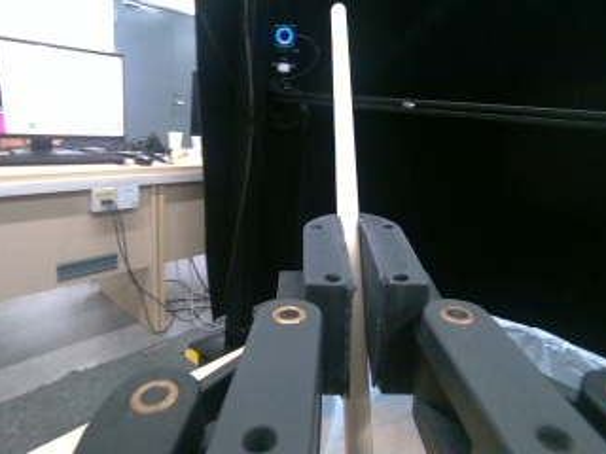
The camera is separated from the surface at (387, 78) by 1.26 m.
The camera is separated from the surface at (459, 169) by 1.15 m.
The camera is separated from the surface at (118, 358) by 1.60 m.
